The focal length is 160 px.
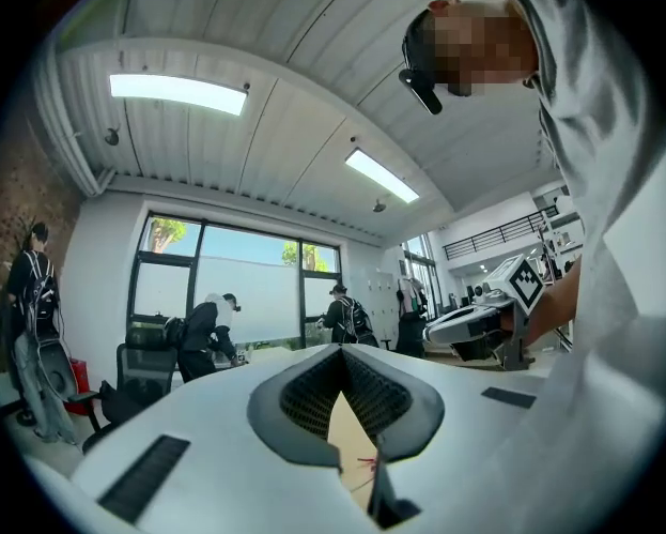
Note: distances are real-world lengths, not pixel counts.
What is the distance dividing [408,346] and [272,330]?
223.6 centimetres

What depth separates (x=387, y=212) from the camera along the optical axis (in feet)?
9.70

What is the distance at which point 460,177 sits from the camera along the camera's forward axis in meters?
1.91

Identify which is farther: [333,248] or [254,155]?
[333,248]

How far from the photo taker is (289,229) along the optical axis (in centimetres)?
277.6

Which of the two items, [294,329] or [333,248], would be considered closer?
[294,329]

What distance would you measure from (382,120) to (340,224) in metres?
2.17

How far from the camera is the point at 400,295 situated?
382.4 centimetres

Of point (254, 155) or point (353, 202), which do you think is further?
point (353, 202)

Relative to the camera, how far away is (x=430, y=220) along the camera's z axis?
9.897 ft

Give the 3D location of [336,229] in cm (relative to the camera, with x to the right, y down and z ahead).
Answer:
(6.4, -76.6, 323.2)

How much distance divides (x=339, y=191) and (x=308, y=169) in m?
0.61

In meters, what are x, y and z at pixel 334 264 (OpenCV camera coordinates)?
(0.024, -0.047, 3.552)

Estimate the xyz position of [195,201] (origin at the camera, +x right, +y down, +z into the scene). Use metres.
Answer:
(-1.991, -0.935, 1.825)

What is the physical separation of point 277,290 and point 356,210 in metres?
2.02

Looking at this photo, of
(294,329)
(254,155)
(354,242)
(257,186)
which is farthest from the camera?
(354,242)

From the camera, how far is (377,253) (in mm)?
4013

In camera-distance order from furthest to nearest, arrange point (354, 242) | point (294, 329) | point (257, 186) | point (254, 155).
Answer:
point (354, 242), point (294, 329), point (257, 186), point (254, 155)

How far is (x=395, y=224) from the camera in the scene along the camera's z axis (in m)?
3.41

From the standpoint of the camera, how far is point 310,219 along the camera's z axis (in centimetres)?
289.0

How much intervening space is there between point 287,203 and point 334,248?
149.7cm

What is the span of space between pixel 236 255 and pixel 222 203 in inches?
32.88

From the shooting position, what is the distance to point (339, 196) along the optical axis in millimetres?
2454
